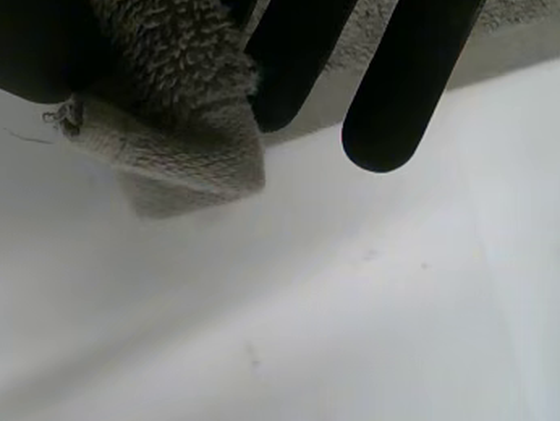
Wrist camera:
the spot at 67,169 depth (from camera) = 0.215m
range to the spot at 421,314 = 0.279m
the spot at 36,318 camera depth = 0.217m
point-to-point distance the spot at 52,267–the spot at 539,353 = 0.214m
measured distance the spot at 554,232 to the spot at 36,318 = 0.220m
the spot at 201,400 z-depth = 0.245m
the spot at 67,169–the spot at 201,400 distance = 0.101m
